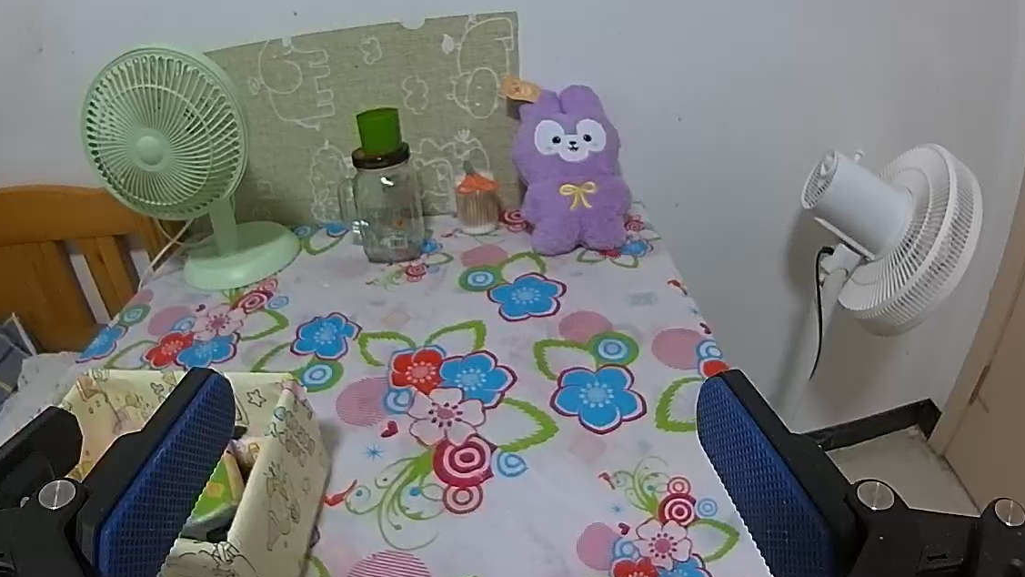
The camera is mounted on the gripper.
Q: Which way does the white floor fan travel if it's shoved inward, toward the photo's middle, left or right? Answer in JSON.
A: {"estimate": "left"}
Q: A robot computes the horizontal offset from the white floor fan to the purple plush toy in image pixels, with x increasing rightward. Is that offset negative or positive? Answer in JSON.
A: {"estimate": "negative"}
